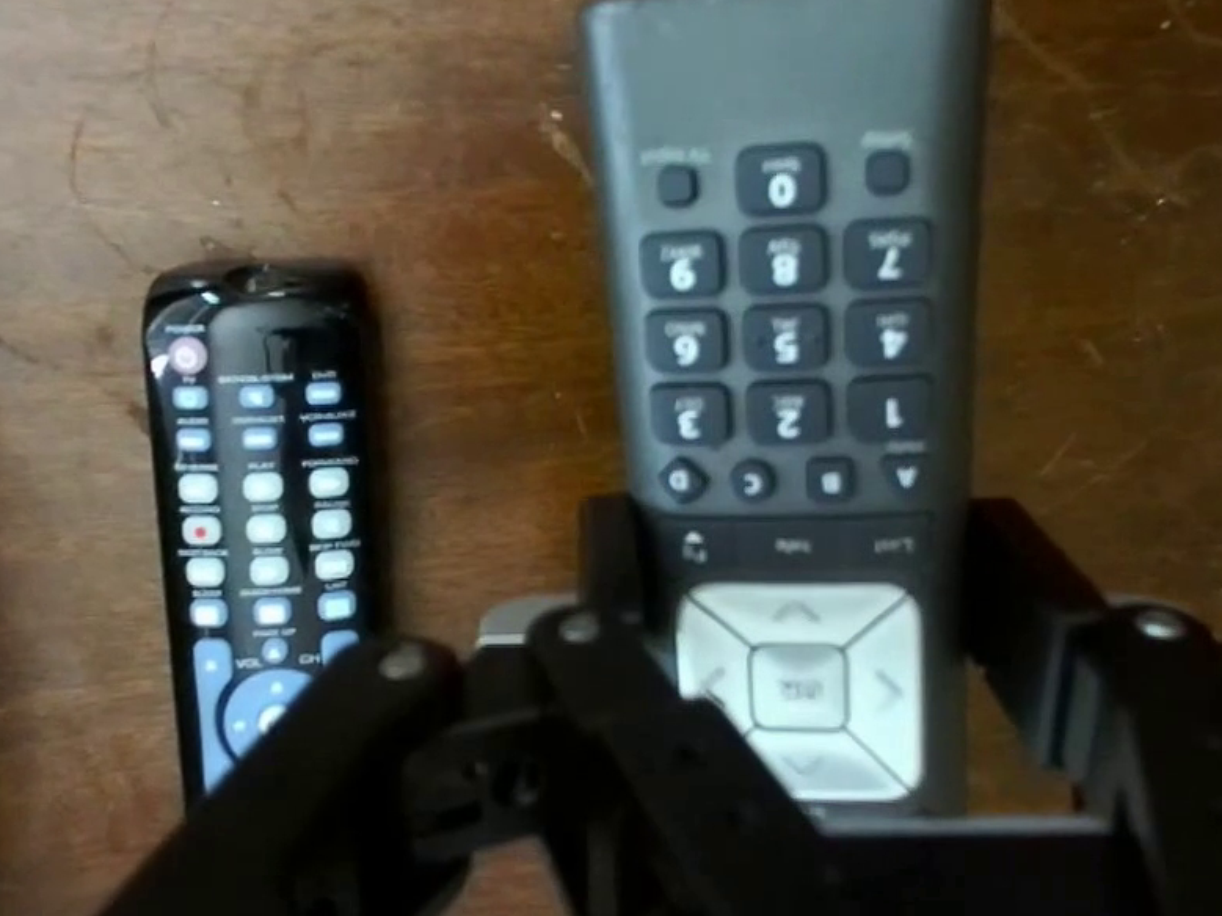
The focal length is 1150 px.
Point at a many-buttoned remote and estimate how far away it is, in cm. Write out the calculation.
Position in the image: (786, 94)
Opposite edges: (620, 388), (970, 388)
Apparent size = 970 - 620 = 350 px
True size ≈ 4.5 cm
Depth = focal length * true size / apparent size = 1150 * 4.5 / 350 = 14.8 cm
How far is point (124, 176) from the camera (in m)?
0.273
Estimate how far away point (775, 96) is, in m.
0.138
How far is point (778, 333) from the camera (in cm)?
14.6
